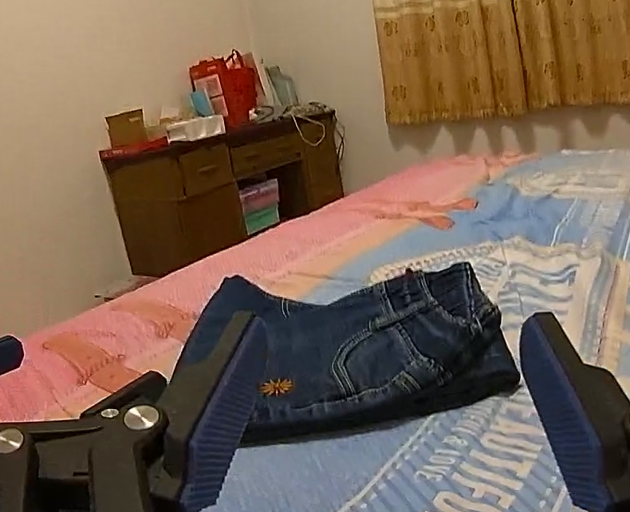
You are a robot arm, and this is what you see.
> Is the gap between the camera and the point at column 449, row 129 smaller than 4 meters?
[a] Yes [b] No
[a]
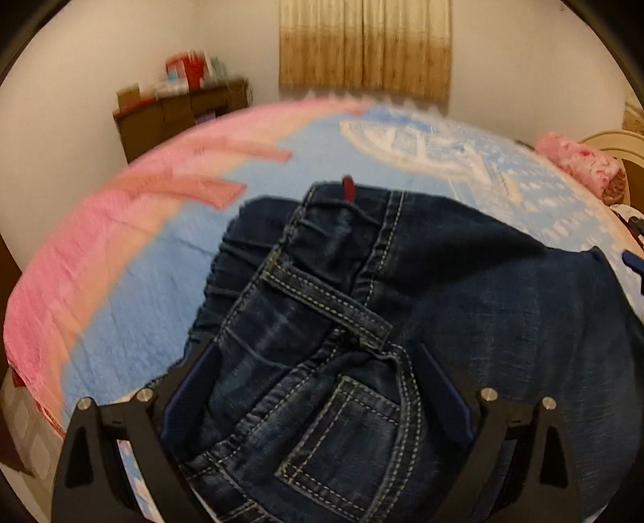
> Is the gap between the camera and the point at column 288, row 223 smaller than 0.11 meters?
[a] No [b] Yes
[a]
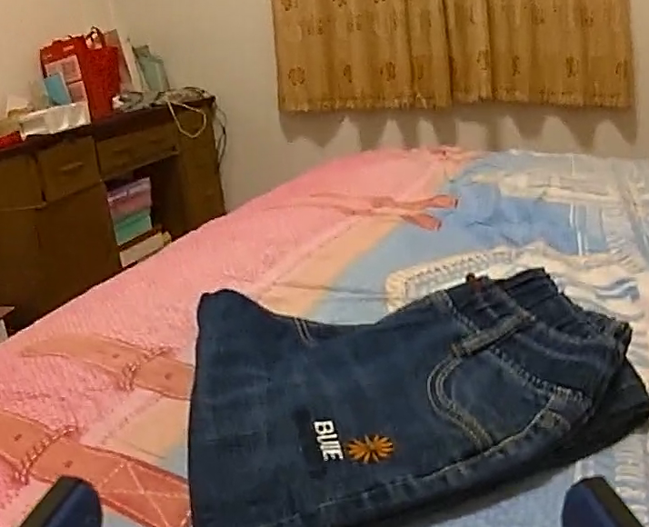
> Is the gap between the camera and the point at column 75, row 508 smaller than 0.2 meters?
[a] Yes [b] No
[a]
